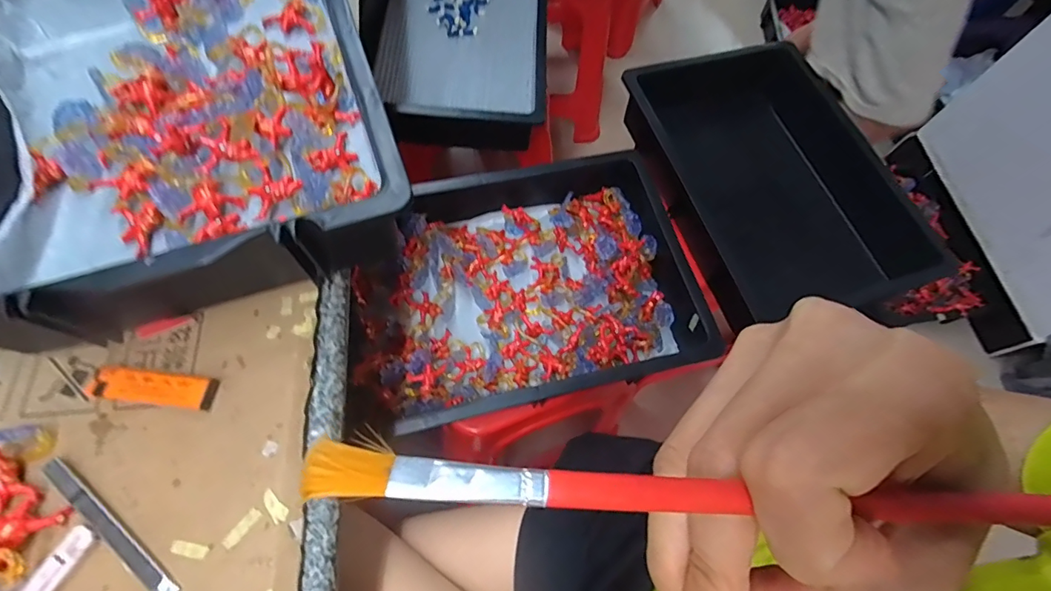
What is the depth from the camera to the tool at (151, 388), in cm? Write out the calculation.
Edge pixels: (90, 380), (215, 395)
Physical span across the view ≈ 8.8 cm
Apparent span = √((215 - 90)² + (395 - 380)²) = 126 px
Focal length ≈ 480 px
Depth = focal length · physical span / apparent span = 480 · 8.8 / 126 = 33.5 cm
